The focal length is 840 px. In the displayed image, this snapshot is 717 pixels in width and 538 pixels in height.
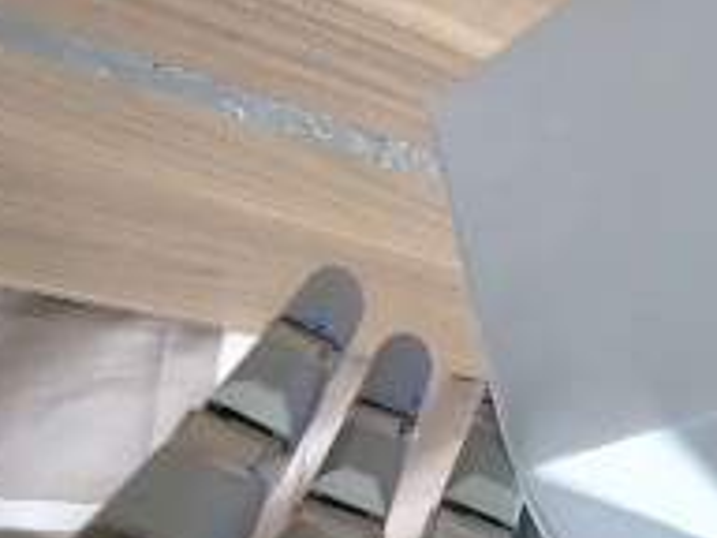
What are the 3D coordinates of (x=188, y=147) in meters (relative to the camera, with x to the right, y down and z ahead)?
(-0.071, -0.046, 0.413)

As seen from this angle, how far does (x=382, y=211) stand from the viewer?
447mm

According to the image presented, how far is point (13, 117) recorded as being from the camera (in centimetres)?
41.0

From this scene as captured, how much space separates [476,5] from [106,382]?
14.78 inches

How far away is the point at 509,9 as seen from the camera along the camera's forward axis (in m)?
0.314

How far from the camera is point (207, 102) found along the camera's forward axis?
0.383 m

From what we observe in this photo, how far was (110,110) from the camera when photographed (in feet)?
1.300

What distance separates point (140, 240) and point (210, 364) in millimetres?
130

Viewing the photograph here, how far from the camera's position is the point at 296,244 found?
49.0 centimetres

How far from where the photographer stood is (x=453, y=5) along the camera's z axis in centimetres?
31.6

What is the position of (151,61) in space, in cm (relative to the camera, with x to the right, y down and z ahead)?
(-7.4, -6.9, 36.4)

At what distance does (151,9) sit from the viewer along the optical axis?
33.9 cm

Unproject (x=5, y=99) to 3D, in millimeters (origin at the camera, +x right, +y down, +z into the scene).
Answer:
(-138, -58, 398)

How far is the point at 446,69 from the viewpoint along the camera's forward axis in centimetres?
34.5
